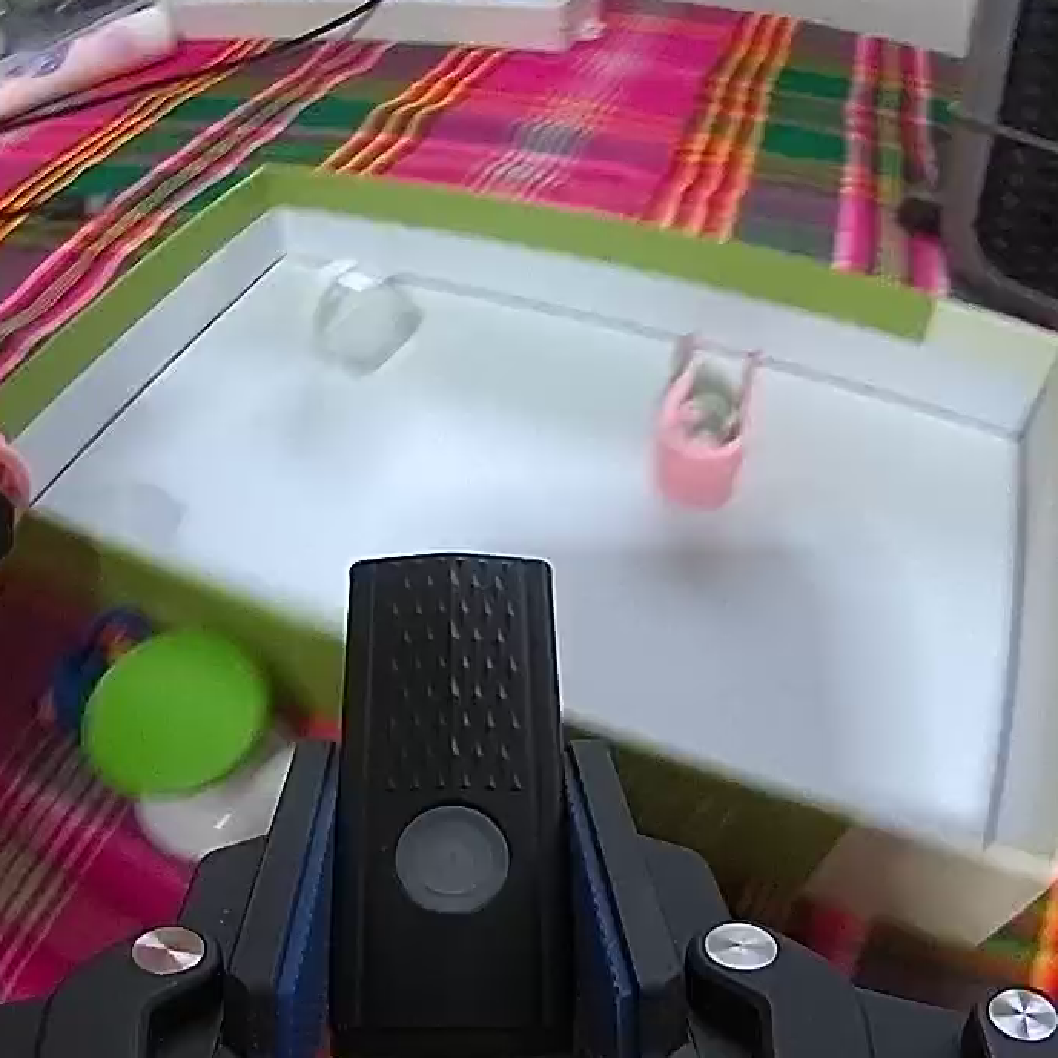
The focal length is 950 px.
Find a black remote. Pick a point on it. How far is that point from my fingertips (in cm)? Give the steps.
Where the fingertips would meet: pixel (447, 793), depth ≈ 12.9 cm
Black remote: pixel (449, 800), depth ≈ 10.5 cm
Forward = object depth - fingertip depth = 10.5 - 12.9 = -2.4 cm
Right of the fingertips ≈ 0.0 cm
Down from the fingertips ≈ -0.6 cm
Distance = √(forward² + right² + down²) = √((-2.4)² + 0.0² + (-0.6)²) = 2.5 cm
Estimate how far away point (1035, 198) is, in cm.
22.4
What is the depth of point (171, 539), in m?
0.223
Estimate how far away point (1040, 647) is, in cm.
16.2
